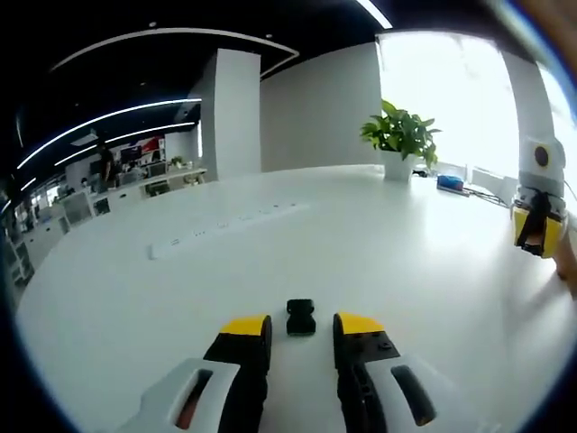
Q: Between the white desk at column 378, row 243 and the buckle at column 301, row 317, which is further from where the shot was taken?
A: the white desk
Q: How wide is the buckle at column 301, row 317, so I know how far to open the claw?
A: 1.7 centimetres
